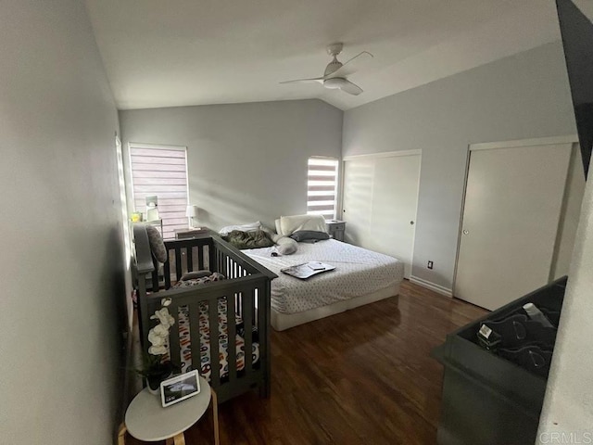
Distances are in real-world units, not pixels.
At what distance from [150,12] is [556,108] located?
3.66 meters

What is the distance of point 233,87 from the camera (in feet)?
11.2

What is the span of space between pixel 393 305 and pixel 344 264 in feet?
2.72

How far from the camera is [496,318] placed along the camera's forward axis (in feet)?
5.44

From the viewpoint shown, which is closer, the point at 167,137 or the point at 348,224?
the point at 167,137

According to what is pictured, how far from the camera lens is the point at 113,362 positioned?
1610mm

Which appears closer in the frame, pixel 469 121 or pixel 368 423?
pixel 368 423

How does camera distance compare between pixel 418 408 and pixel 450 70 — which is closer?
pixel 418 408

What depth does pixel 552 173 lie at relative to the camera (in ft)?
9.00

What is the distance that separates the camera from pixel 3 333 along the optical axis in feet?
1.51

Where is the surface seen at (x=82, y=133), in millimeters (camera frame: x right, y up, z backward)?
(-1008, 418, -1241)

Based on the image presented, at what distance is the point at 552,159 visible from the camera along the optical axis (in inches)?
108

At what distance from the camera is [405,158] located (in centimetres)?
422

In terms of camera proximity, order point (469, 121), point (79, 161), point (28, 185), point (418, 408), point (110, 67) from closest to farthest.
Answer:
point (28, 185), point (79, 161), point (418, 408), point (110, 67), point (469, 121)

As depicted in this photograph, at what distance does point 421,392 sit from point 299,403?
36.6 inches

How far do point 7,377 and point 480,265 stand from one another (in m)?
4.08

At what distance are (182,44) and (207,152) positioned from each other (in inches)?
92.4

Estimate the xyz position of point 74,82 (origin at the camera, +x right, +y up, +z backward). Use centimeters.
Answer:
(-95, 60, -112)

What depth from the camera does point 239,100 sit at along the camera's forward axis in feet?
13.8

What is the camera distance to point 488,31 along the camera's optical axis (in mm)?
2670

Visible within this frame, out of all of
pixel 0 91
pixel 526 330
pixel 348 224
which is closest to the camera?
pixel 0 91

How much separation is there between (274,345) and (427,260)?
270cm

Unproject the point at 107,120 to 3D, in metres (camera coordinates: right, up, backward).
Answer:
(-1.60, 0.86, -2.23)
